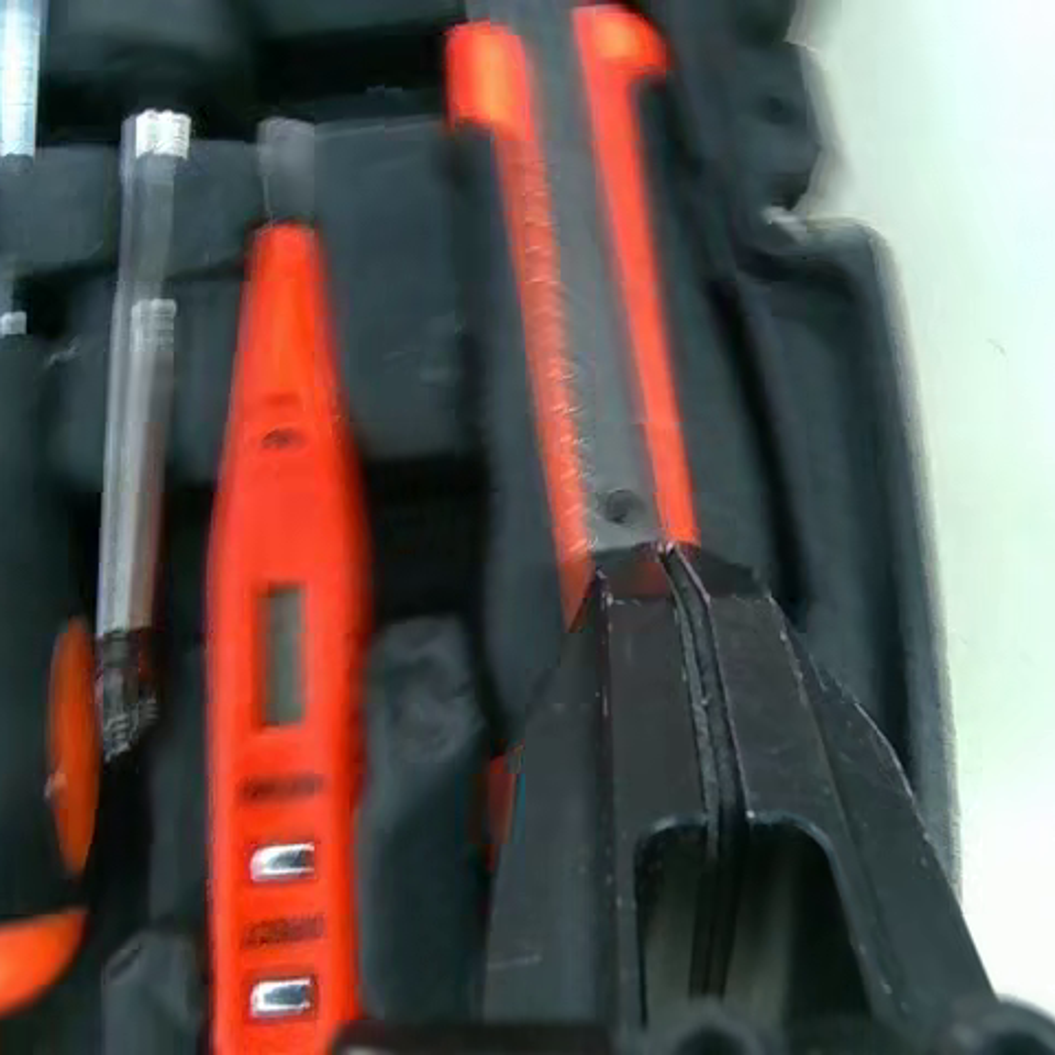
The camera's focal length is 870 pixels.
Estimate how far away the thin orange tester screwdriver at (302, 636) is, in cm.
10.1
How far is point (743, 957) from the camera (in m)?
0.07
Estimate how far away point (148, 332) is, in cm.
11.2
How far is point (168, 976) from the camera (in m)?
0.09
